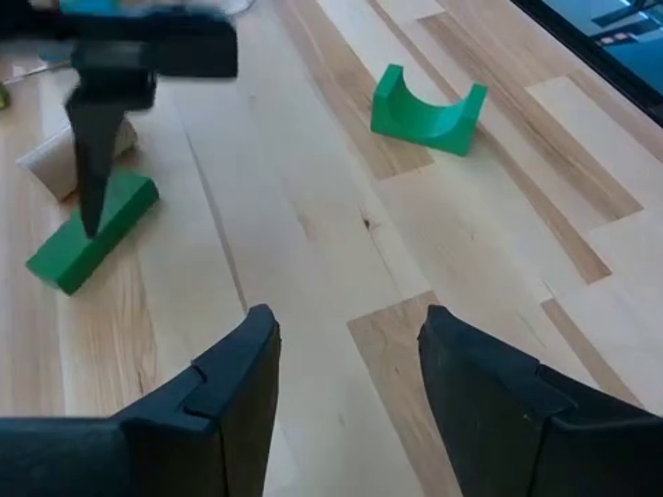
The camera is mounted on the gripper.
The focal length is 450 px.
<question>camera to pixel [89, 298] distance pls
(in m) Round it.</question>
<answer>Pixel [89, 298] sits about 0.22m away.</answer>
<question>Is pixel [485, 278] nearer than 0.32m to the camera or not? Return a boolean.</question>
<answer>True</answer>
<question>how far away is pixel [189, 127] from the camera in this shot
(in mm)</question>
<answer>Roughly 284mm.</answer>
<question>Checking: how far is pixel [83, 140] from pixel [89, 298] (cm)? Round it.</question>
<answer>Straight line: 9cm.</answer>
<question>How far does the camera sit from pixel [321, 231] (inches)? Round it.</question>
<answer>Pixel [321, 231] sits about 9in away.</answer>
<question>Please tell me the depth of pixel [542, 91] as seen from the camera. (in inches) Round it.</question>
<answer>Looks like 12in.</answer>
